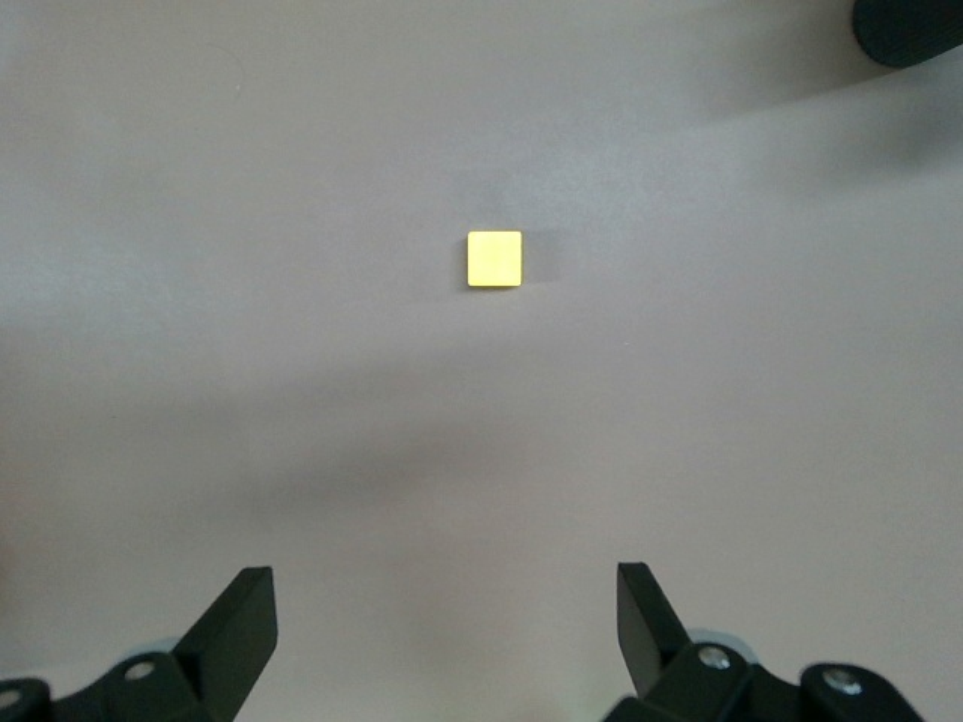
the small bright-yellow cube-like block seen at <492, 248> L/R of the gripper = right
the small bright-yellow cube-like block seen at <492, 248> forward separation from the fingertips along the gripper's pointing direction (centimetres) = 39.8
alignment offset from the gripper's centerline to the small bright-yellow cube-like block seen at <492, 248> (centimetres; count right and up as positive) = 2.2, 12.2
